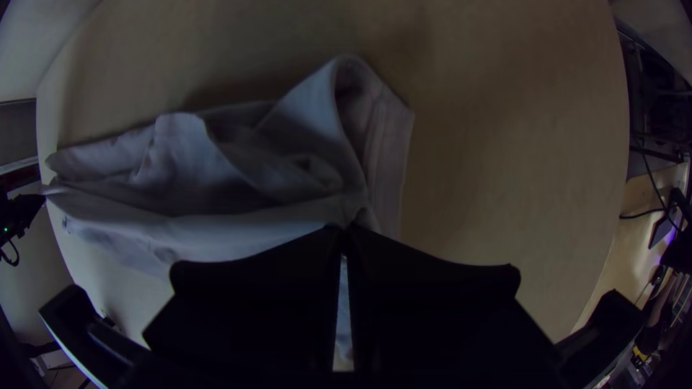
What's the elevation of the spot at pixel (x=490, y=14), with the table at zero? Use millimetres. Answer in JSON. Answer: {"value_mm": 0}
